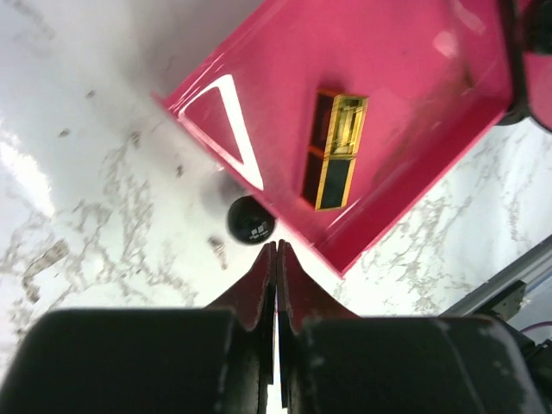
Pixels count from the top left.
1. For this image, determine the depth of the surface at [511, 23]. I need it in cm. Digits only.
18.9
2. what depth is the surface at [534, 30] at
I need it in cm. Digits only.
15.8
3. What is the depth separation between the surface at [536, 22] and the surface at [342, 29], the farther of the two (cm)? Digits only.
4.4
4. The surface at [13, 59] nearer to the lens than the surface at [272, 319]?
no
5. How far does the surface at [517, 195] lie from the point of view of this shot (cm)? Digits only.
40.5
